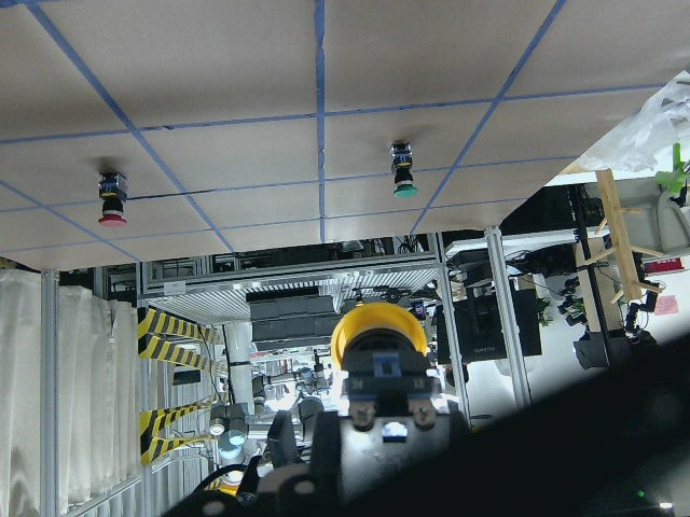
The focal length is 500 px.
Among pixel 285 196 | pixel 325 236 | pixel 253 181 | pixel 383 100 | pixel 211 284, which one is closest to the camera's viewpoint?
pixel 383 100

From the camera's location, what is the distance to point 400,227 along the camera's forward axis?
128.8 centimetres

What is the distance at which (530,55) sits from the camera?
0.576 metres

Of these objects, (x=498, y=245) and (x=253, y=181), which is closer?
(x=253, y=181)

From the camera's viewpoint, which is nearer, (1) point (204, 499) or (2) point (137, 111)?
(1) point (204, 499)

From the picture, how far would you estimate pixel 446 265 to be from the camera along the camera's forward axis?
2.196 metres

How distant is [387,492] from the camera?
0.409 ft

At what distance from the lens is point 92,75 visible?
52.1cm

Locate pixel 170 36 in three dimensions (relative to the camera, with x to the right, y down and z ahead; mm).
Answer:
(-169, -214, 475)

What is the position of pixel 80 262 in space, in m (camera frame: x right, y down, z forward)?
(-0.675, 0.004, 1.261)

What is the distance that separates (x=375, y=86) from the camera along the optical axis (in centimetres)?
60.6

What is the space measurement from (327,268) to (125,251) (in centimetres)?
89.7

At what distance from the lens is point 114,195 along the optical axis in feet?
2.460

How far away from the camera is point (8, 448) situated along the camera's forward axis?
2.109 meters

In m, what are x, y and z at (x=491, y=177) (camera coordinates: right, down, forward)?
(0.280, -0.163, 0.978)

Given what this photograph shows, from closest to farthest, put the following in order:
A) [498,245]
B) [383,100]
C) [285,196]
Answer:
[383,100] → [285,196] → [498,245]

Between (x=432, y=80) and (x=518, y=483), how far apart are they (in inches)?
21.76

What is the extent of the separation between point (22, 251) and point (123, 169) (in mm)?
537

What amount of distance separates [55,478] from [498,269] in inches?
48.53

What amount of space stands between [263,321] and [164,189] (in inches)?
53.19

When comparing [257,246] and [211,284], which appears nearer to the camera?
[257,246]

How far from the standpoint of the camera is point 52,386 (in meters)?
1.228

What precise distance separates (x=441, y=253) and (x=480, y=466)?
76.97 inches
